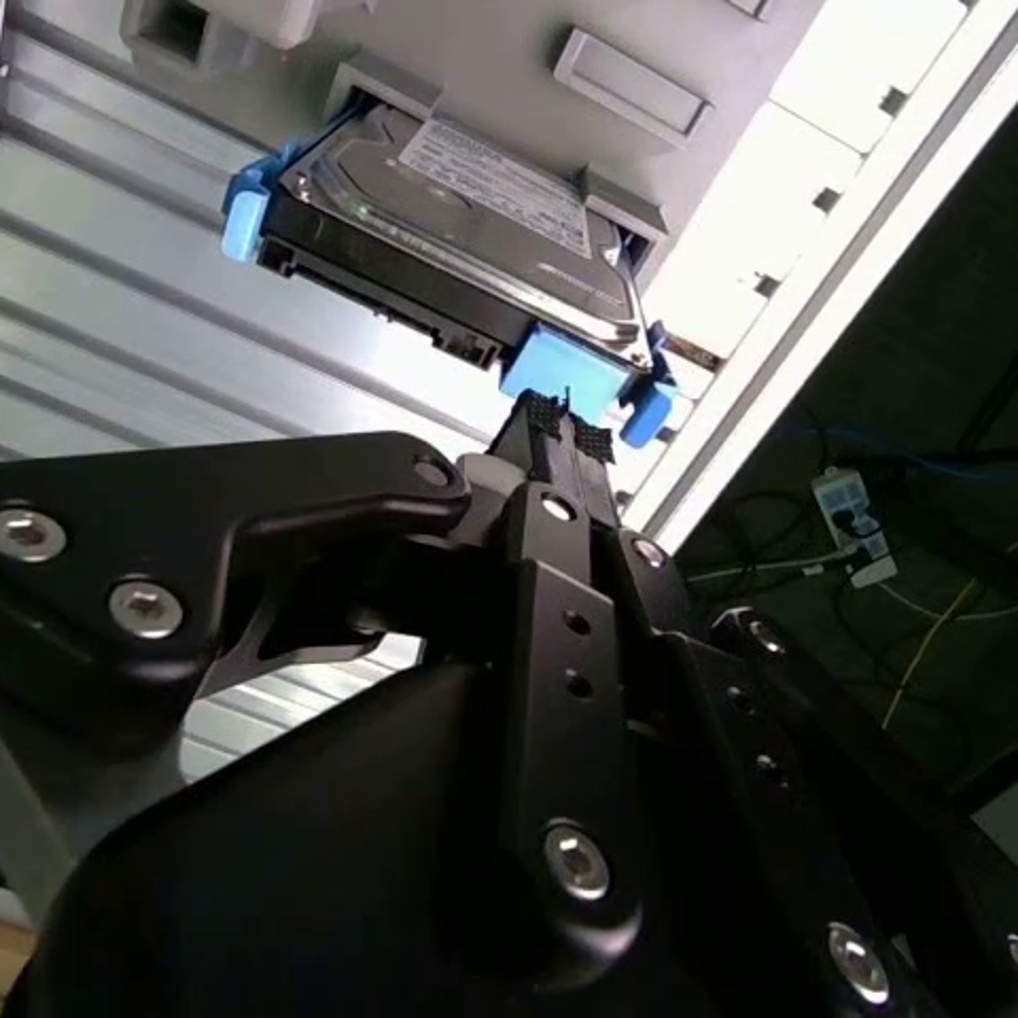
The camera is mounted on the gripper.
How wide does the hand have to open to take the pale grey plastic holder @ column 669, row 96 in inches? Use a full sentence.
Width-wise, the pale grey plastic holder @ column 669, row 96 comes in at 0.7 inches.
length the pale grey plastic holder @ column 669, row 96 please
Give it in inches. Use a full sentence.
The estimate for the length of the pale grey plastic holder @ column 669, row 96 is 2.2 inches.
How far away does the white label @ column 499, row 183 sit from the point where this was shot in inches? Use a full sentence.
The camera is separated from the white label @ column 499, row 183 by 10.4 inches.
